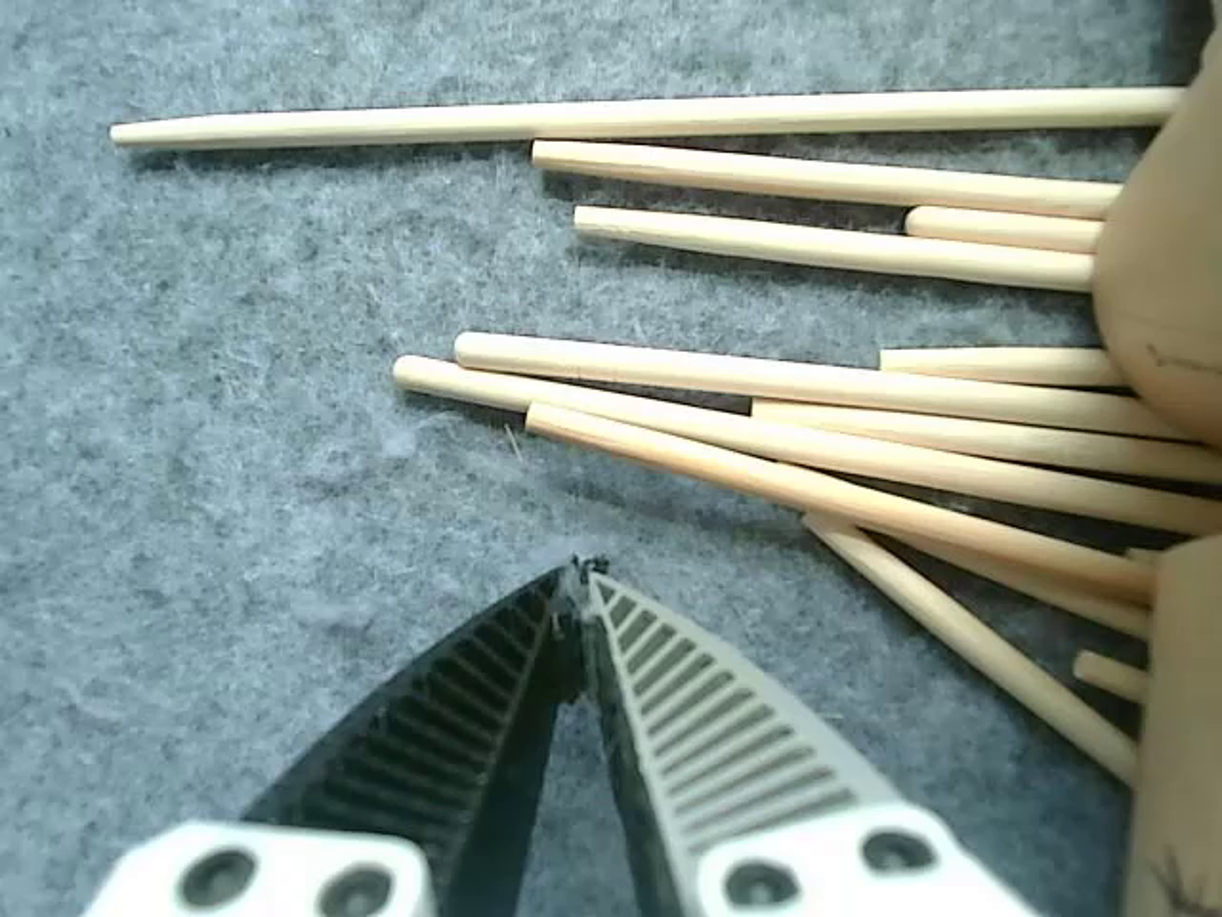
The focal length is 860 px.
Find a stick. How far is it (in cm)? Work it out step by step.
Position in the image: (787, 243)
Edge pixels: (576, 220), (1090, 275)
Apparent size = √((1090 - 576)² + (275 - 220)²) = 517 px
Physical size ≈ 7.8 cm
Distance = focal length · physical size / apparent size = 860 · 7.8 / 517 = 13.0 cm
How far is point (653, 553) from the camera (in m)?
0.14
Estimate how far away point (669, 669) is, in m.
0.11
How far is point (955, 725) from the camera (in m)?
0.13
